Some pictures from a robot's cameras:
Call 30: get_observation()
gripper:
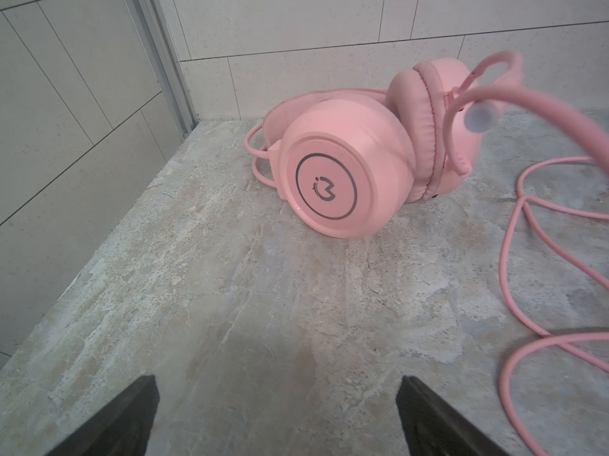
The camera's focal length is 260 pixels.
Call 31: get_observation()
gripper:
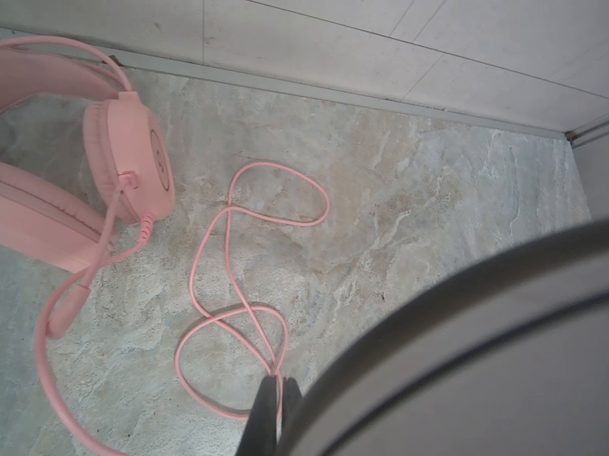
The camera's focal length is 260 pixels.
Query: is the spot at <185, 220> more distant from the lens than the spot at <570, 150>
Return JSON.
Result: {"answer": false}
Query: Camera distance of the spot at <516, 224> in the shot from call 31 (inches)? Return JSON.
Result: {"answer_in": 19.2}
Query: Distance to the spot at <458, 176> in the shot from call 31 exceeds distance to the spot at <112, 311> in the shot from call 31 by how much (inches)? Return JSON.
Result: {"answer_in": 9.2}
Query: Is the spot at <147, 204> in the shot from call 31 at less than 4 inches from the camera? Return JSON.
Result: {"answer": false}
